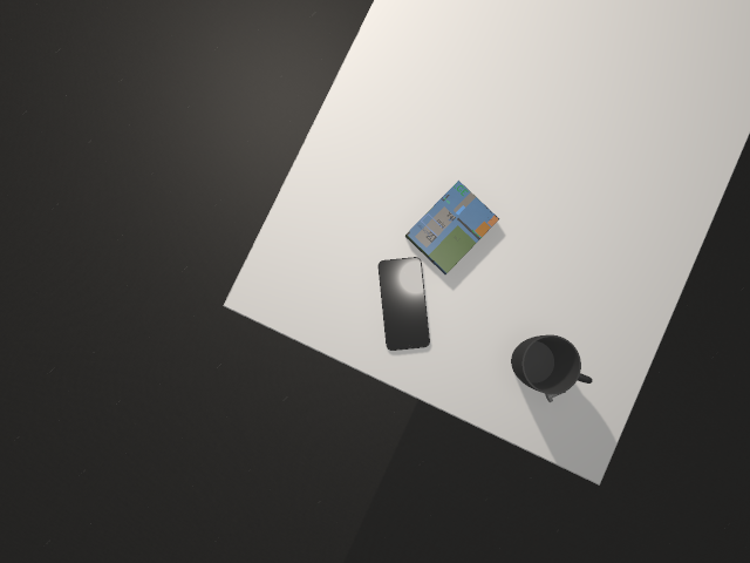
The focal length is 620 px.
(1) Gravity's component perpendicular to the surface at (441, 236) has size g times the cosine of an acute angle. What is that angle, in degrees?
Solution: 0
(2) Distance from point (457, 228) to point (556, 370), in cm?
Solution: 29.8
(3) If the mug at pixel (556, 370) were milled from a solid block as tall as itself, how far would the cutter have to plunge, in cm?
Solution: 11.0
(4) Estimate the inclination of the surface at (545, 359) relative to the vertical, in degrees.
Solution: 90
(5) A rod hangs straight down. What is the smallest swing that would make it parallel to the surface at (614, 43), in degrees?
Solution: 90
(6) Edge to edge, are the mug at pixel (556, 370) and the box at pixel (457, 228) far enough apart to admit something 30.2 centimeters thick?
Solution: No
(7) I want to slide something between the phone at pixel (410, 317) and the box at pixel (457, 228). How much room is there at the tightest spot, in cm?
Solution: 1.1
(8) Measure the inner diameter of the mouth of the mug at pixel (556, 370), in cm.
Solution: 8.7
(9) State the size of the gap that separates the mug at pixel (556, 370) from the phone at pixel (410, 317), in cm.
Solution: 14.3
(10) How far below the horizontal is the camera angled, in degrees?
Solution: 85
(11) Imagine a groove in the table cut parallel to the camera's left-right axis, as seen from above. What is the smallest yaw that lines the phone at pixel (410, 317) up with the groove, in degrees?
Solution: 84
